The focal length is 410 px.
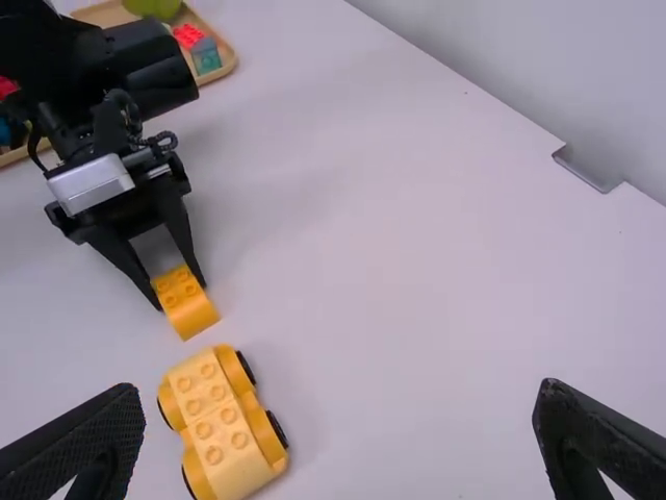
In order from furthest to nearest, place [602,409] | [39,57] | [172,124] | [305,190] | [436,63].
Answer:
[436,63] → [172,124] → [305,190] → [39,57] → [602,409]

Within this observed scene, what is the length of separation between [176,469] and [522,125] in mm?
451

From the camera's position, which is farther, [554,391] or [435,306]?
[435,306]

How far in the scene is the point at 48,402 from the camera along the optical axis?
291 millimetres

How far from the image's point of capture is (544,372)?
0.290m

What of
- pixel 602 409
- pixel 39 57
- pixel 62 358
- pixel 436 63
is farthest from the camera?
pixel 436 63

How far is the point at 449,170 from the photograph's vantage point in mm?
404

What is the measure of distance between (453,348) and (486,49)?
361 millimetres

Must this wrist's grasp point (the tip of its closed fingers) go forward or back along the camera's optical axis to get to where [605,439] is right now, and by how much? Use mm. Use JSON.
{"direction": "back", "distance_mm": 25}

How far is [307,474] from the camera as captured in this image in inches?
10.21

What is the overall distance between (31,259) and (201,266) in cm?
15.7

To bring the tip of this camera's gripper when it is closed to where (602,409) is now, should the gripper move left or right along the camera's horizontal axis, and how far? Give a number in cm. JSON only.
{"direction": "right", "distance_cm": 4.9}

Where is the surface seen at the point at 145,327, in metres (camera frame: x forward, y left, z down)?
(0.320, 0.149, 0.057)

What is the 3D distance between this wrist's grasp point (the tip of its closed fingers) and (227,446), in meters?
0.174

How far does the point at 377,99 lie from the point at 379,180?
0.422ft

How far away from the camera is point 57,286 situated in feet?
1.131

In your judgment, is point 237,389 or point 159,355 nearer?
point 237,389

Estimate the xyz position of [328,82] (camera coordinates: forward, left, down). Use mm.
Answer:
(490, 7, -207)

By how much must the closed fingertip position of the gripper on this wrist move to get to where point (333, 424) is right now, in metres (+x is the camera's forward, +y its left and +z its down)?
(0.181, 0.001, 0.080)

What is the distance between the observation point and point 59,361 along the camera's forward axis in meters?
0.307

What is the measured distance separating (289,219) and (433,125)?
19.5 centimetres

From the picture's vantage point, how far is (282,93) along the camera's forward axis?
48.1 centimetres

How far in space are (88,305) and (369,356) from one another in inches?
9.16

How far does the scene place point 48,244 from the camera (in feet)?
1.214

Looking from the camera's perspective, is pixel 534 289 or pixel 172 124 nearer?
pixel 534 289

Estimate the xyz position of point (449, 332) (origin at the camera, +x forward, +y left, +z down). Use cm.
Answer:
(30.9, -8.7, 5.9)

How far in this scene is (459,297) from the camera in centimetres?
32.6
